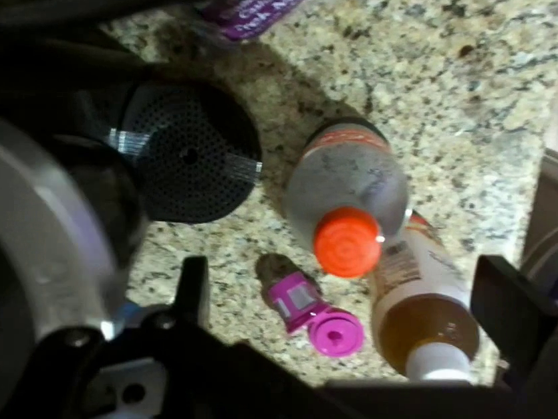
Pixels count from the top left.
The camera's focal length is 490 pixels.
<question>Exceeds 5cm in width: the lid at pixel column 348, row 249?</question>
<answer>no</answer>
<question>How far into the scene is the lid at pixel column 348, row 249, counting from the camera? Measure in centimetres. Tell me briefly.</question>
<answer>It's 21.7cm away.</answer>
